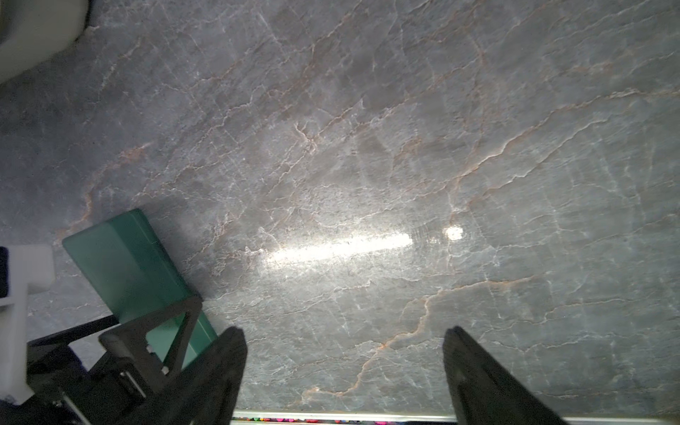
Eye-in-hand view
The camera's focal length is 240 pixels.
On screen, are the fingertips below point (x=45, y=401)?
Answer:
no
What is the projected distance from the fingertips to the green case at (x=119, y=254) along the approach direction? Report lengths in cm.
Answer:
about 10.5 centimetres
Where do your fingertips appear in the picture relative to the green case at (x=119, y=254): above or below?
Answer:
below
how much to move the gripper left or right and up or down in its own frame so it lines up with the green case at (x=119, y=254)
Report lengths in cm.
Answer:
left: 19.5 centimetres, down: 3.9 centimetres
